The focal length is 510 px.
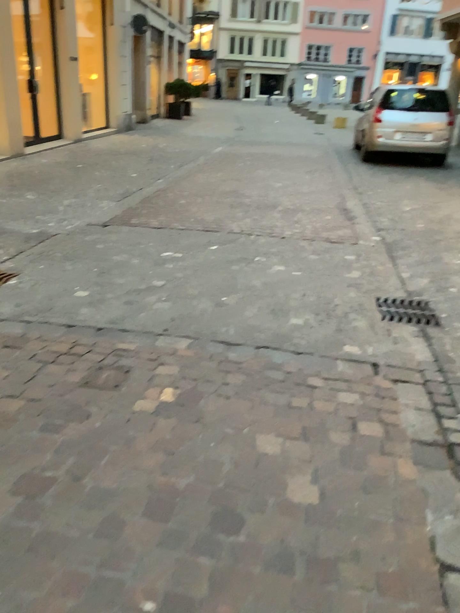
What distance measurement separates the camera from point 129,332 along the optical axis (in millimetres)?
2865

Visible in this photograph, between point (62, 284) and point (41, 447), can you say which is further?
point (62, 284)

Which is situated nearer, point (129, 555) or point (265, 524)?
point (129, 555)

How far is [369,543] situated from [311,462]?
0.39m

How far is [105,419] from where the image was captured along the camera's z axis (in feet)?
6.91

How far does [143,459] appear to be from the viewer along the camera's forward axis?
1.88m

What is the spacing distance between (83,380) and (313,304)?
1.66m

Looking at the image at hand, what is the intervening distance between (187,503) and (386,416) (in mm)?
1013

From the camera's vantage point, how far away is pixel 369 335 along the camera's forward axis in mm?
3020

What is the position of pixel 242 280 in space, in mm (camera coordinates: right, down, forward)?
(96, -146, 3760)

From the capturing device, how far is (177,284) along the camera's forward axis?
3.62 meters

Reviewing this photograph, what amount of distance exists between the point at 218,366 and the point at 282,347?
1.42 ft

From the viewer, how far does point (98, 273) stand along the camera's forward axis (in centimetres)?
383

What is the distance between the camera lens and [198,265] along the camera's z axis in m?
4.03

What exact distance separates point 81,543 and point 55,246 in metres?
3.37

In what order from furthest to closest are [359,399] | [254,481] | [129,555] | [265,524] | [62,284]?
[62,284]
[359,399]
[254,481]
[265,524]
[129,555]

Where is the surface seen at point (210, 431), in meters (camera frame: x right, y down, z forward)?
(-0.07, 0.54, 2.07)

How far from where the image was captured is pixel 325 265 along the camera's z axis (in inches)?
164

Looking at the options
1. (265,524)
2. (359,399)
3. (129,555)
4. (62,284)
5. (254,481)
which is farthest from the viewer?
(62,284)

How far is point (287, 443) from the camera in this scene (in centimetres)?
203

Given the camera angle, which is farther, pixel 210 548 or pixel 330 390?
pixel 330 390

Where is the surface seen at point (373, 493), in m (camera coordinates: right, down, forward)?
(0.52, 0.69, 1.80)

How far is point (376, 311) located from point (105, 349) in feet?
5.88
